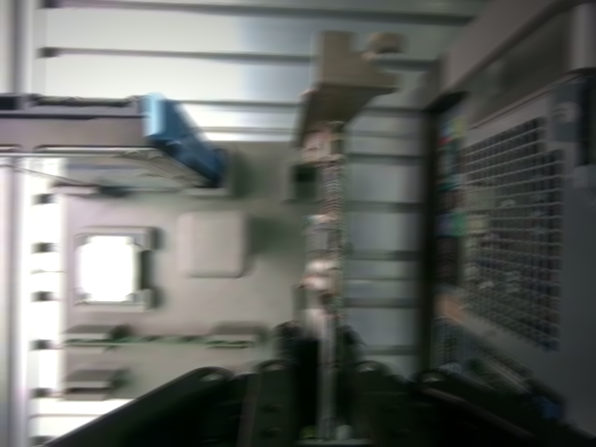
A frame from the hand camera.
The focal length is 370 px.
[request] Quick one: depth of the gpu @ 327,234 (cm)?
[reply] About 14.4 centimeters.
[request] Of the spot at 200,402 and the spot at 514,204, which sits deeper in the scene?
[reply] The spot at 514,204.
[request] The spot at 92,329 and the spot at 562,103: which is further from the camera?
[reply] The spot at 92,329.
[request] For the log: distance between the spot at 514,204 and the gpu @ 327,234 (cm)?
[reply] About 12.0 centimeters.
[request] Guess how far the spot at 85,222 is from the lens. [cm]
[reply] About 29.3 centimeters.
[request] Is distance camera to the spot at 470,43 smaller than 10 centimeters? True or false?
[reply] False.
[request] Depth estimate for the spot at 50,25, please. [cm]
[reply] About 30.1 centimeters.
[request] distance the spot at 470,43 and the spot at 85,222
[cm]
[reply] About 30.4 centimeters.
